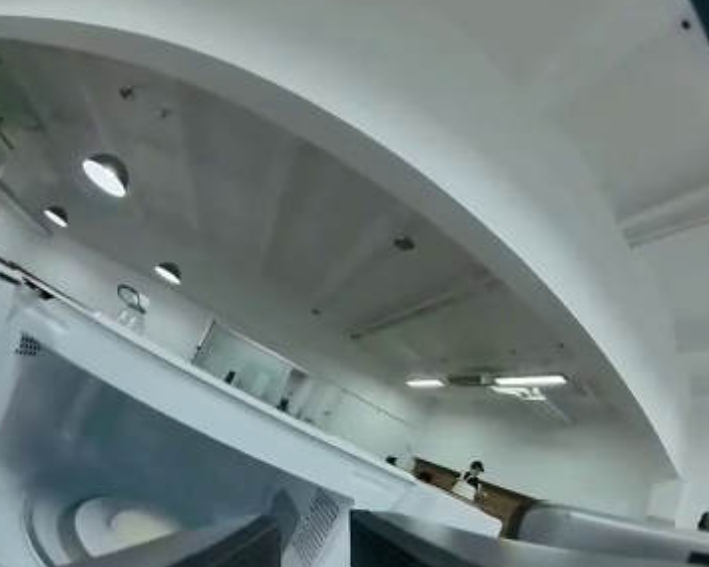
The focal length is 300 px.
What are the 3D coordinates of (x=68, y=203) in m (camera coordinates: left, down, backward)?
(4.655, -1.662, -3.857)

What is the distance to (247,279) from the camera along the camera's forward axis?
17.481ft

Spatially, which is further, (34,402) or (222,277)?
(222,277)

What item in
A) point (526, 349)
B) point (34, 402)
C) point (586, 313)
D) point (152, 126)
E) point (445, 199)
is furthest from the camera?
point (526, 349)

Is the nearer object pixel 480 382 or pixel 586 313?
pixel 586 313

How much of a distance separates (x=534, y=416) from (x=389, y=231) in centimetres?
398.9

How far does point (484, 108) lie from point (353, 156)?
1.022 m

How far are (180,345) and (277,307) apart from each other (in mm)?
1970

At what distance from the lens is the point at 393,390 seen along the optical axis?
20.104 feet

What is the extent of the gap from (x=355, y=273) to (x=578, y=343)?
2.788m

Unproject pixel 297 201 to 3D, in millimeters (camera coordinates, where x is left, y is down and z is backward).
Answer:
(614, -927, -3386)

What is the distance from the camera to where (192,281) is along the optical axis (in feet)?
16.387

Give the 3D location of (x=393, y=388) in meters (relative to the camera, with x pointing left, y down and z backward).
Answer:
(-0.870, 2.213, -6.137)

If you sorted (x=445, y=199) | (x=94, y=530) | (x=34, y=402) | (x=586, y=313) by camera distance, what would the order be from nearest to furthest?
(x=94, y=530), (x=34, y=402), (x=445, y=199), (x=586, y=313)

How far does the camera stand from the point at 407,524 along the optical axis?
0.078 m

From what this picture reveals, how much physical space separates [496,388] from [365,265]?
8.875ft

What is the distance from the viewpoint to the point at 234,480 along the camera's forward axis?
1.168 feet

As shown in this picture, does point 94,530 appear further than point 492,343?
No

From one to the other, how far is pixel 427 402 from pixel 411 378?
729 mm

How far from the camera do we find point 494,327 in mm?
3766

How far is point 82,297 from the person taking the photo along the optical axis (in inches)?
162.24

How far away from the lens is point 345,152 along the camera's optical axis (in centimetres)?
141.9

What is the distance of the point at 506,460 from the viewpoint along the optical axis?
13.921ft
